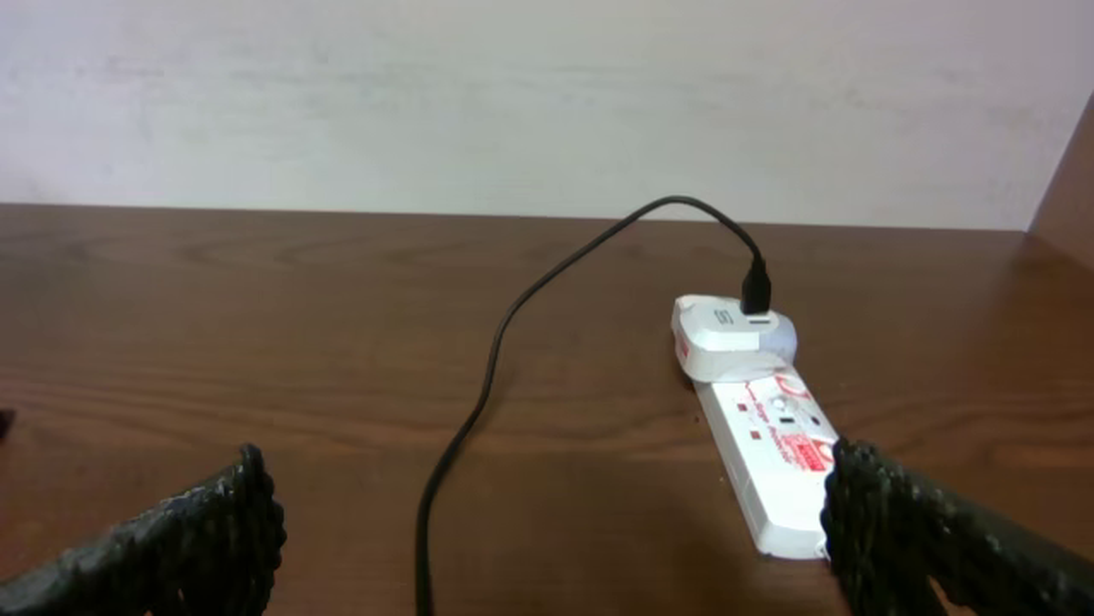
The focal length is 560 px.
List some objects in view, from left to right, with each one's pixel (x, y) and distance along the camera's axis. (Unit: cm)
1. black usb cable: [756, 284], 33.5 cm
2. white power strip: [773, 442], 29.4 cm

